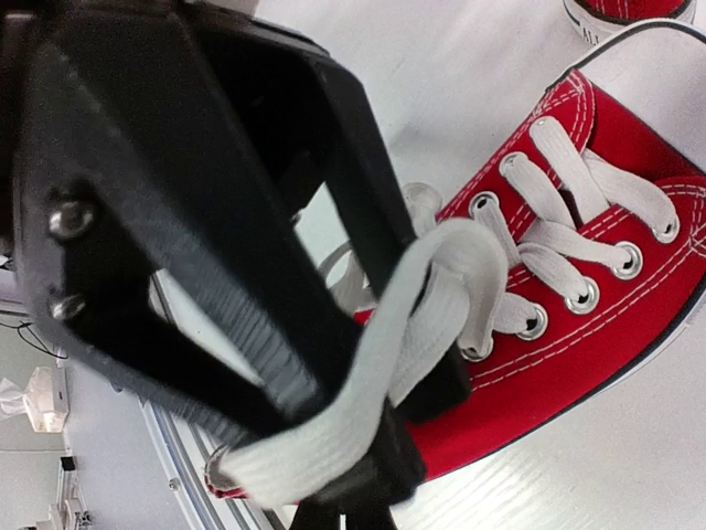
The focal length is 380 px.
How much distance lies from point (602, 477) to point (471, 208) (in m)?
0.114

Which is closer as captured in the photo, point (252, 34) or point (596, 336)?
point (252, 34)

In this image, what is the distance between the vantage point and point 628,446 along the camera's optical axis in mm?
102

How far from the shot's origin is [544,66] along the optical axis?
143 mm

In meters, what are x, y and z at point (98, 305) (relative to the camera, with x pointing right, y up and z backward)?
(-0.050, -0.008, -0.065)

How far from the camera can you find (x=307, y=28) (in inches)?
10.39

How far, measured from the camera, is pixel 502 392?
3.64 inches

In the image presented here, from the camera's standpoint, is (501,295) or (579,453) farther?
(579,453)

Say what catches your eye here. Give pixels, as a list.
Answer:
- lace [365, 398]

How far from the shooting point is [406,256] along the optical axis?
7.3cm

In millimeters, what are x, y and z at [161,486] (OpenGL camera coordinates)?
(-168, -202, -281)

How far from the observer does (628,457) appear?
0.101 metres

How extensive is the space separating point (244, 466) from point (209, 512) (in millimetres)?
243

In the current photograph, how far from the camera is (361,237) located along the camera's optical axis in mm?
80

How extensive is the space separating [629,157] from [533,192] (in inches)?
1.30

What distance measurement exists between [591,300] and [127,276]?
0.359ft

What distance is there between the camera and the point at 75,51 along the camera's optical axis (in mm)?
34

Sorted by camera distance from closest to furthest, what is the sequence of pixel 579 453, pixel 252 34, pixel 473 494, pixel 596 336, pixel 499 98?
pixel 252 34
pixel 596 336
pixel 579 453
pixel 473 494
pixel 499 98
